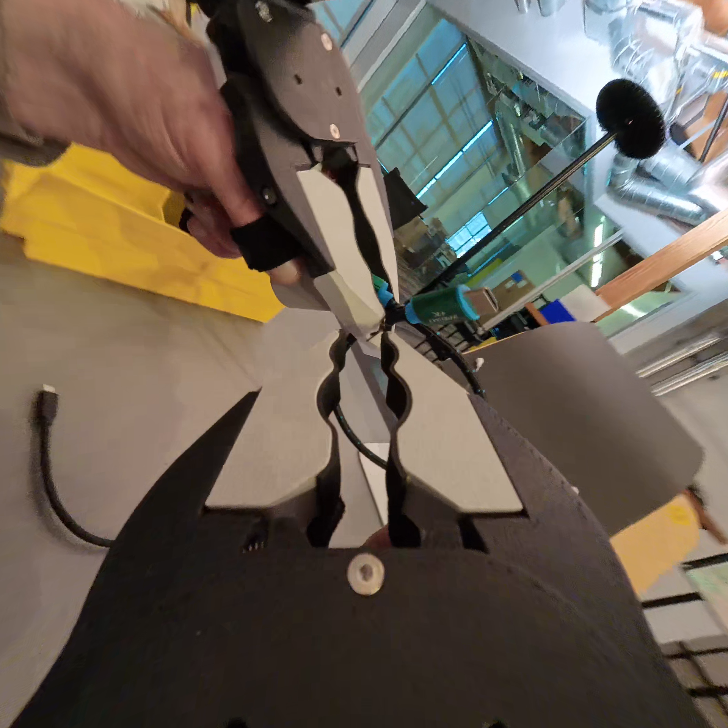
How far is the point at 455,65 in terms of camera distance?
452.3 cm

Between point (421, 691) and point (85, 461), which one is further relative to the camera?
point (85, 461)

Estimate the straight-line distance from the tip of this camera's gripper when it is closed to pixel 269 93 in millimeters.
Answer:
100

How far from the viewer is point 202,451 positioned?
0.075m

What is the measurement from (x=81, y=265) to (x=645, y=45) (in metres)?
3.727

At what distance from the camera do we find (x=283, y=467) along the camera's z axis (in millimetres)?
71

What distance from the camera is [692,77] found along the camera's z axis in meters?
2.436

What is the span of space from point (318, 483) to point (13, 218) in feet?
1.191

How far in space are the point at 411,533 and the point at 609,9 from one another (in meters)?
3.923

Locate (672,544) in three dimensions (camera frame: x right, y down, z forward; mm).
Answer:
(376, 220, 372)

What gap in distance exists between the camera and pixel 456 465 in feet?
0.238

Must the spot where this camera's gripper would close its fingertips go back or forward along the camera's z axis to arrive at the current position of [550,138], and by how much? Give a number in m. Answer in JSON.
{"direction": "forward", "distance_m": 3.903}

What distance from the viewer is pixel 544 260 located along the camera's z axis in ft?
15.511

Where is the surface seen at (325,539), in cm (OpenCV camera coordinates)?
(-4.0, 18.3, 31.8)

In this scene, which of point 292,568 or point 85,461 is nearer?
point 292,568

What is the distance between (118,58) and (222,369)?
0.298 meters

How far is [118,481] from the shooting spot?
9.36 inches

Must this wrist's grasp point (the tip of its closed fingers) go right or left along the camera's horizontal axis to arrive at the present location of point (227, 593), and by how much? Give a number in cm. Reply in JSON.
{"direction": "left", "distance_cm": 2.1}

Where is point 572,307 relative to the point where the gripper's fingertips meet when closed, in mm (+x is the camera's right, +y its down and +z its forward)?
(1046, -268, 1379)

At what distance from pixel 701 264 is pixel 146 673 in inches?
180.99

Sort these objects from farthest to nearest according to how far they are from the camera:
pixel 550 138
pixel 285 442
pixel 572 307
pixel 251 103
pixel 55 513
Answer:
pixel 550 138, pixel 572 307, pixel 55 513, pixel 251 103, pixel 285 442

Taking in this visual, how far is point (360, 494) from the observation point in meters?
0.432

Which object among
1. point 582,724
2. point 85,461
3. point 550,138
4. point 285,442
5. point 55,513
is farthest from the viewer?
point 550,138

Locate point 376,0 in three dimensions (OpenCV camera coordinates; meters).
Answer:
(0.151, -4.466, 3.753)

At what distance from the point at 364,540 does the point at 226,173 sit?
40.2 centimetres

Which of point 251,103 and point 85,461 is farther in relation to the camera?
point 85,461

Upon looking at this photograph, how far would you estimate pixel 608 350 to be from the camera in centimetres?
58.3
